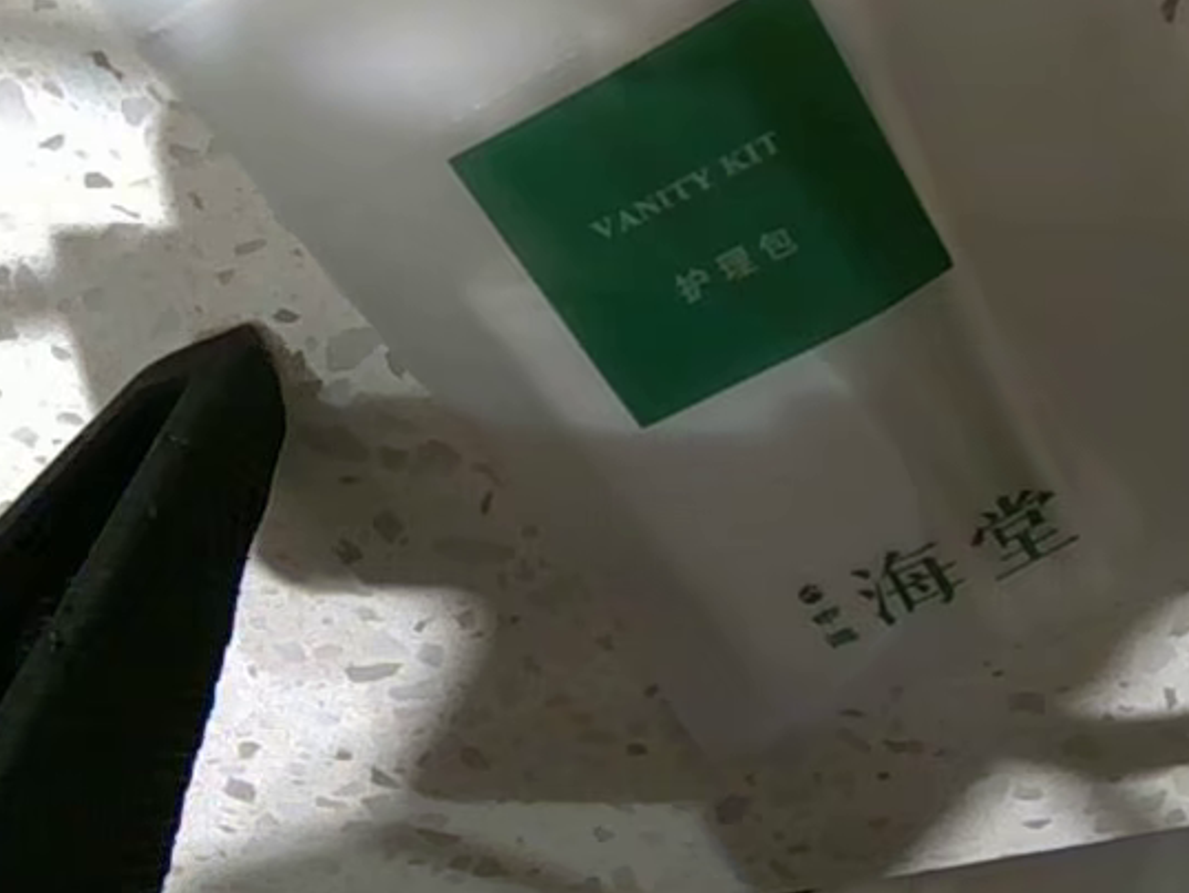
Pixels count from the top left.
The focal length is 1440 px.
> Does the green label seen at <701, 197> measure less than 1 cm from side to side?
No.
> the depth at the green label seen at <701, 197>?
Looks like 0.11 m.
